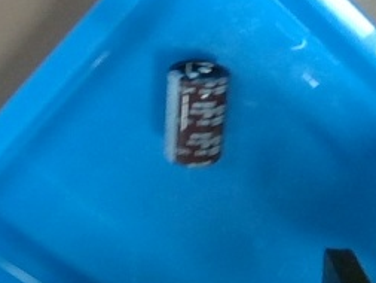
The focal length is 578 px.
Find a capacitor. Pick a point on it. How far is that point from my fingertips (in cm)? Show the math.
Where the fingertips would meet: at (153, 279), depth ≈ 16.4 cm
Capacitor: at (196, 112), depth ≈ 27.1 cm
Forward = object depth − fingertip depth = 27.1 − 16.4 = 10.7 cm
Right of the fingertips ≈ 1.4 cm
Down from the fingertips ≈ -3.8 cm
Total distance = √(forward² + right² + down²) = √(10.7² + 1.4² + (-3.8)²) = 11.4 cm
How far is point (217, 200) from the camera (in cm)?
32.4
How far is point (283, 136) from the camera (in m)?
0.313
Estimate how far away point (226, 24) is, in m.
0.287
